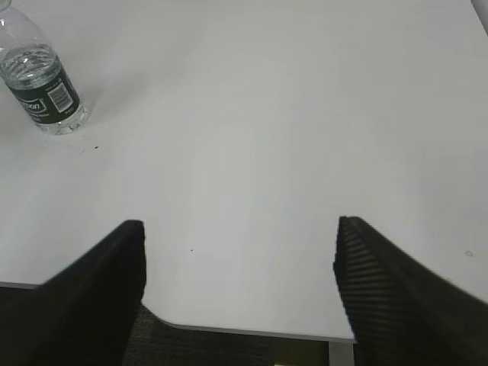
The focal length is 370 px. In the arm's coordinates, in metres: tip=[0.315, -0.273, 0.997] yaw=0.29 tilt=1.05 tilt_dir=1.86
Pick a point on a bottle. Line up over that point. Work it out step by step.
Bottle: at (41, 80)
Going straight down, the gripper lands at: (236, 365)
Error right in the image ≈ -0.204 m
Error up in the image ≈ 0.259 m
Image right, in the arm's axes = (cos(yaw), sin(yaw)) = (cos(0.29), sin(0.29)) = (0.958, 0.286)
Image up, in the arm's axes = (-sin(yaw), cos(yaw)) = (-0.286, 0.958)
Move = error right × image right + error up × image up = -0.204 × (0.958, 0.286) + 0.259 × (-0.286, 0.958) = (-0.270, 0.190) m
Target = tip + move = (0.315, -0.273) + (-0.270, 0.190) = (0.045, -0.083) m
Distance to move = √((-0.270)² + 0.190²) = 0.330 m
Lined up before the move (within 0.02 m)? 0.330 ≥ 0.02, so no
